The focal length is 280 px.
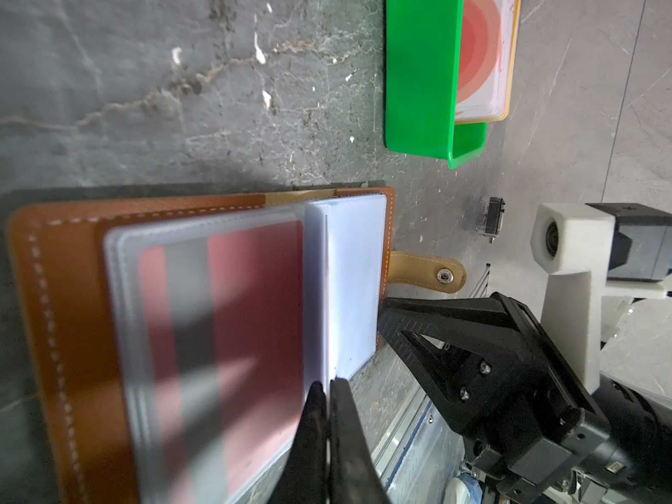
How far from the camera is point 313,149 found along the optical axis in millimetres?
119

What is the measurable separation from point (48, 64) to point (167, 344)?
6.2 centimetres

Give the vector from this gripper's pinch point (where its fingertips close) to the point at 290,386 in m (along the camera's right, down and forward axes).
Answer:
(-0.017, 0.007, 0.027)

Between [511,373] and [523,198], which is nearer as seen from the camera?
[511,373]

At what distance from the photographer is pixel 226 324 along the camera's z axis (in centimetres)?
9.0

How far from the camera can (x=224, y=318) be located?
0.09 metres

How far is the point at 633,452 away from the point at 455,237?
232 millimetres

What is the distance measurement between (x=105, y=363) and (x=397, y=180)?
0.17 meters

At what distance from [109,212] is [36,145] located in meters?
0.02

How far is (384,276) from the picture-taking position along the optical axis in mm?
180

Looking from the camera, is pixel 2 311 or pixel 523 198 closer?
pixel 2 311

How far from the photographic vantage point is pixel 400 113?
151mm

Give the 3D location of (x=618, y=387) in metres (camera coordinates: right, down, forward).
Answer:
(0.170, 0.077, 0.178)

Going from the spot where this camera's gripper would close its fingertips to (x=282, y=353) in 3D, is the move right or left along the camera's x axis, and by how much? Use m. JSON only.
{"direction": "left", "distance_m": 0.019}

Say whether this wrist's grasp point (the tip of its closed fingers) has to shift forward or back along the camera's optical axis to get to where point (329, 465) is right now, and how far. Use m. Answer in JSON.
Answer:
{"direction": "back", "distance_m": 0.026}

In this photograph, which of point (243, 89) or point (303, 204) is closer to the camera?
point (243, 89)

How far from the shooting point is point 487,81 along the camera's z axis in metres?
0.14

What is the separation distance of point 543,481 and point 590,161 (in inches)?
24.89

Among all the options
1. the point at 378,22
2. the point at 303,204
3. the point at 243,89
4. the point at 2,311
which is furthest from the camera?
the point at 378,22

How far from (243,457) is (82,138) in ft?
0.35

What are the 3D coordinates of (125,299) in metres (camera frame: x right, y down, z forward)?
(-0.049, 0.010, 0.065)

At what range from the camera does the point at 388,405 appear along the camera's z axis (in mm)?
250

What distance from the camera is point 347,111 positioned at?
5.20 inches

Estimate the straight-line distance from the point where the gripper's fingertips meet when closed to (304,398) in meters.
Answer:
0.04

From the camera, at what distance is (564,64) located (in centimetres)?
54.8

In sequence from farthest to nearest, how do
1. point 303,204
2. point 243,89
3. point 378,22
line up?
point 378,22 > point 303,204 > point 243,89

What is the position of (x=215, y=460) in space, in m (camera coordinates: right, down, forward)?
(-0.040, 0.065, 0.096)
